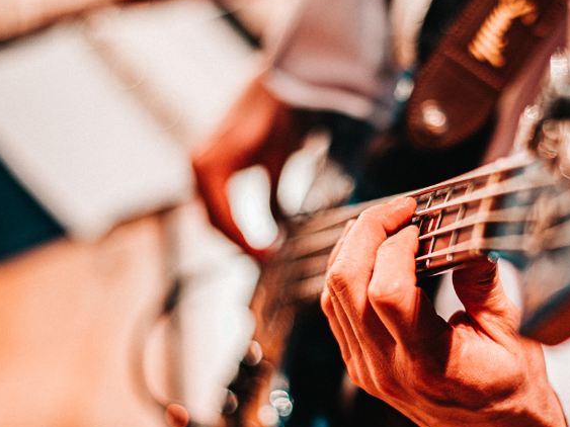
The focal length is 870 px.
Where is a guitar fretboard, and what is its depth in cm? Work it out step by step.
Position in the image: (436, 220)
Edges: (279, 263), (551, 182)
Apparent span = sqrt((551 - 279)^2 + (263 - 182)^2) = 284 px
Physical span: about 27.2 cm
Distance from the camera = focal length * physical span / apparent span = 870 * 27.2 / 284 = 83.3 cm
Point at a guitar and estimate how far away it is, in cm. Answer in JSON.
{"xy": [547, 218], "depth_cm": 77.3}
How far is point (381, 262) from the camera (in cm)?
82.7
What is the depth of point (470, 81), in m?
1.24
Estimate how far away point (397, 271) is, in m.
0.81
